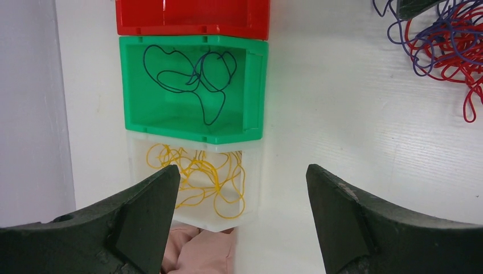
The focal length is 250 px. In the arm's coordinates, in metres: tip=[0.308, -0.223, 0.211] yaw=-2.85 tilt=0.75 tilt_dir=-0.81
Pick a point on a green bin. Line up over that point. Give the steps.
Green bin: at (253, 85)
Going straight down, the gripper lands at: (301, 120)
Offset right in the image: about -0.051 m
Offset up in the image: about 0.047 m
Image right, in the arm's axes = (cos(yaw), sin(yaw)) = (cos(-2.85), sin(-2.85)) = (-0.958, -0.287)
Image up, in the arm's axes = (-sin(yaw), cos(yaw)) = (0.287, -0.958)
Move = offset right * image right + offset up * image up = -0.051 * (-0.958, -0.287) + 0.047 * (0.287, -0.958) = (0.062, -0.030) m
Goal = tip + move = (0.308, -0.223) + (0.062, -0.030) = (0.370, -0.253) m
Length of the move = sqrt(0.062^2 + (-0.030)^2) = 0.069 m
Lined up to begin with (within 0.02 m)? 0.069 >= 0.02, so no
